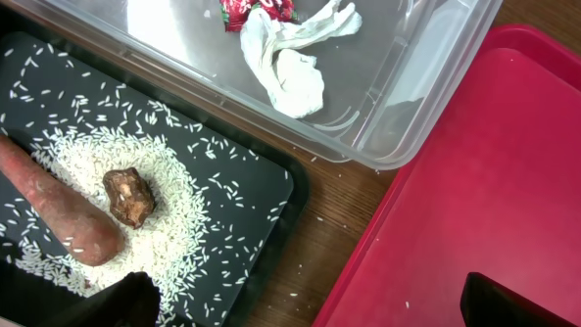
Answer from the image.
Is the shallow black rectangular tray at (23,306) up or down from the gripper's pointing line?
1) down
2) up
1
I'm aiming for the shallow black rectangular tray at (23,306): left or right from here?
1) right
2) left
2
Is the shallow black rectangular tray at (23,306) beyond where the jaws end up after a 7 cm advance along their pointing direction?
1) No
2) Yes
2
